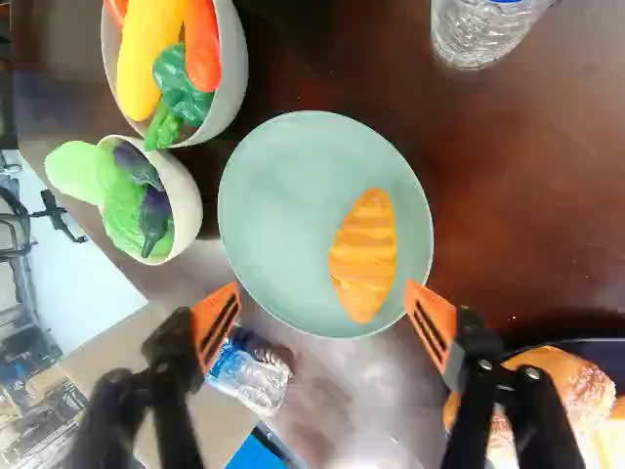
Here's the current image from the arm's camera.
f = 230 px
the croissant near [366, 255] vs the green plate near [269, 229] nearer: the croissant
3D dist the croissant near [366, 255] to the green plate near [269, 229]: 135 mm
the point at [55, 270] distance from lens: 2788 mm
